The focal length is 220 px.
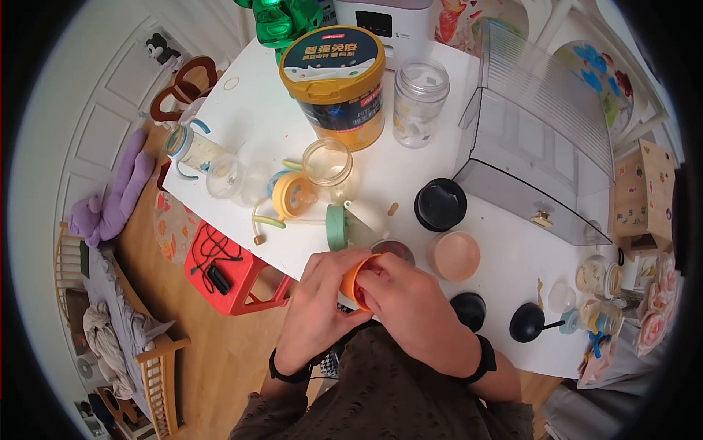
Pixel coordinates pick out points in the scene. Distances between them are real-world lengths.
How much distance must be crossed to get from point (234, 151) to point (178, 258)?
1331mm

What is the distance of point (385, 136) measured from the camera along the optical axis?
359 mm

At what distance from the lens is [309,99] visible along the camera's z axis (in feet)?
0.720

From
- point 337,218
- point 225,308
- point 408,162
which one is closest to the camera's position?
point 337,218

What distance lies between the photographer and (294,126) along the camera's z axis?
1.274 ft

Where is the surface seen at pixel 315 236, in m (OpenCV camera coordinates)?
(-0.054, 0.028, 0.363)

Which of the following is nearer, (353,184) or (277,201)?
(277,201)

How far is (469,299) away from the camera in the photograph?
30.2 cm

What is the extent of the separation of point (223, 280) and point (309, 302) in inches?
22.63

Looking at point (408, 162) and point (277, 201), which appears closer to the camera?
point (277, 201)

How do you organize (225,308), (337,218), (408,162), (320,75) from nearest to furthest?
(320,75), (337,218), (408,162), (225,308)

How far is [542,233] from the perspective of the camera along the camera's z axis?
0.961 ft

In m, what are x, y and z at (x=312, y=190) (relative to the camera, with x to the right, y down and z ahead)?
(-0.052, -0.041, 0.320)

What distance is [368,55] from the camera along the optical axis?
201mm

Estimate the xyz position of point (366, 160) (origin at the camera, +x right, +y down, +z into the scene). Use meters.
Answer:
(0.029, -0.097, 0.359)

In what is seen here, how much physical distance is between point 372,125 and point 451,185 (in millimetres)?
148

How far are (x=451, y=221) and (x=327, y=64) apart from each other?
0.900 ft

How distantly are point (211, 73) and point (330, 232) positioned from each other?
118.2 centimetres

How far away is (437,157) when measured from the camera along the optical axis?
1.140 feet

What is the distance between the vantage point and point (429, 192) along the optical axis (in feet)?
1.083

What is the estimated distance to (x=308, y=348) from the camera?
0.214m

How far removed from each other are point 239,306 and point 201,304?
77.4 cm
